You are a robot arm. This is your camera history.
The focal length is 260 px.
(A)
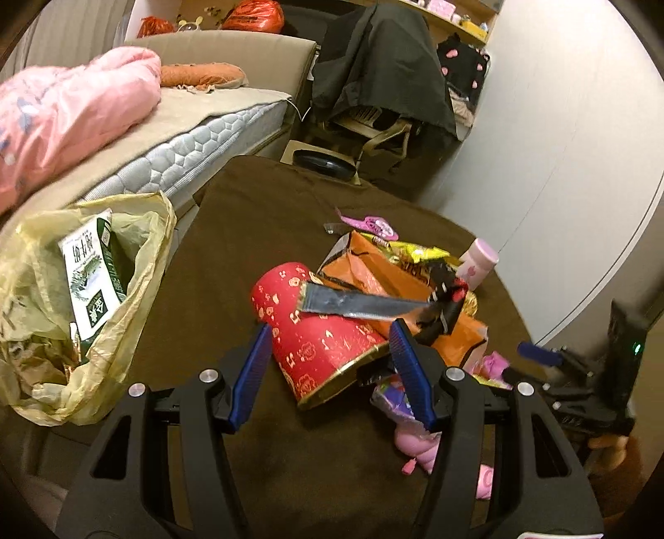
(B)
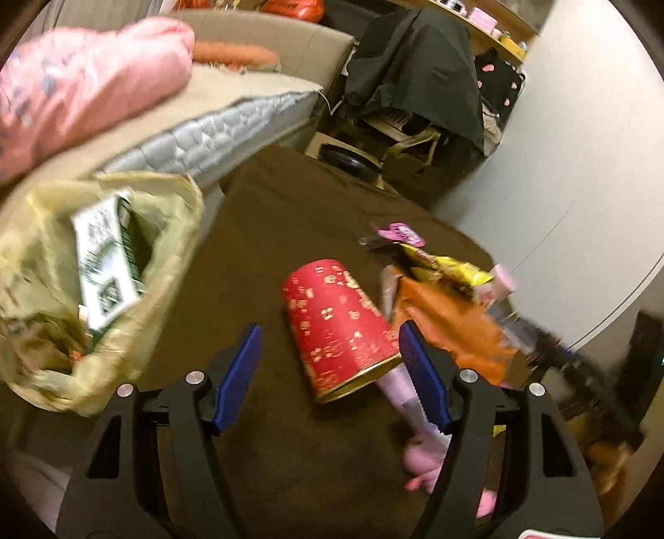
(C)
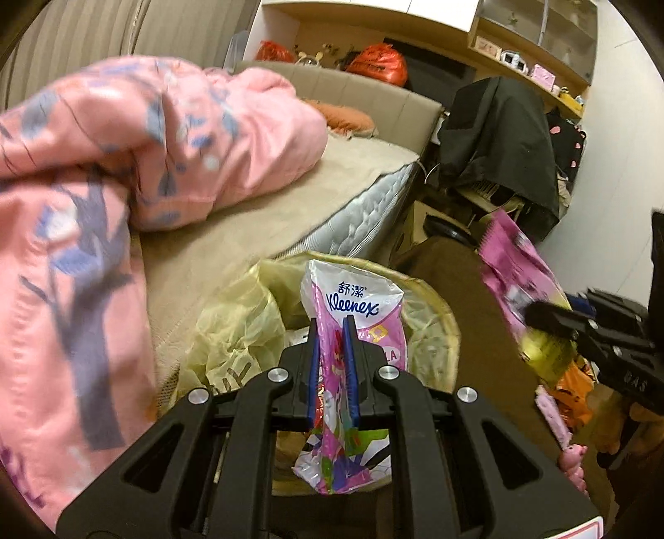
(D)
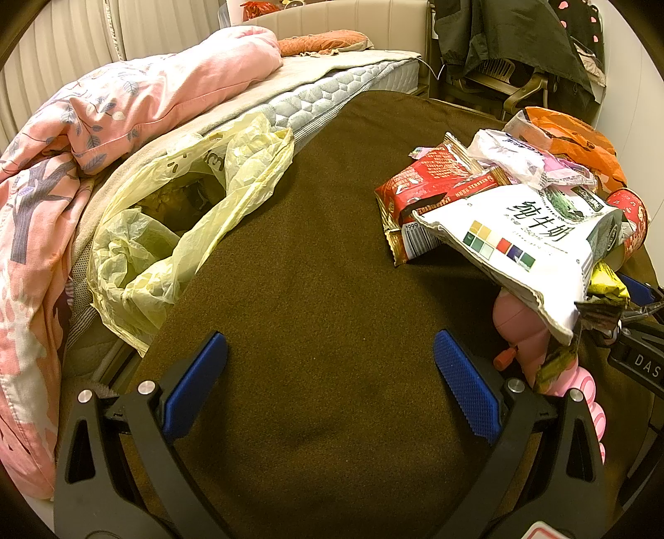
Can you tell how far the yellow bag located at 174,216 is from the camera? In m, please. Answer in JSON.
{"estimate_m": 0.285}
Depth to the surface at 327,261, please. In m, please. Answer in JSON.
{"estimate_m": 0.141}
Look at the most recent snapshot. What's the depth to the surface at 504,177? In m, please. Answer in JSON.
{"estimate_m": 0.102}
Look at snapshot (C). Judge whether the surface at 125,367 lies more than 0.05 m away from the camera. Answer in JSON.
{"estimate": true}
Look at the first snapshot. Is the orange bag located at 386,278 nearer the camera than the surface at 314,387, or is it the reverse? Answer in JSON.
{"estimate": "surface at 314,387"}
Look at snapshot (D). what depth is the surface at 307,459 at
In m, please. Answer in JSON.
{"estimate_m": 0.083}
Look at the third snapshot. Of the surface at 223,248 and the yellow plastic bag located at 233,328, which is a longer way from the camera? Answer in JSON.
{"estimate": "surface at 223,248"}
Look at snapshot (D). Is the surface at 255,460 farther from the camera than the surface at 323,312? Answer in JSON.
{"estimate": false}
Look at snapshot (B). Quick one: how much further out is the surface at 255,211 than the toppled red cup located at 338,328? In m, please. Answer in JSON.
{"estimate_m": 0.106}
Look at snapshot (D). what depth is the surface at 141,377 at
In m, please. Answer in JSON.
{"estimate_m": 0.098}
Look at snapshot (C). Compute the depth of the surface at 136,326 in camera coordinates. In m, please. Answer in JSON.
{"estimate_m": 0.113}
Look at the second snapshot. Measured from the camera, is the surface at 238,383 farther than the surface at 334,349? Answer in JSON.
{"estimate": false}
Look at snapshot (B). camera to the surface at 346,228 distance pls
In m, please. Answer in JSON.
{"estimate_m": 0.298}
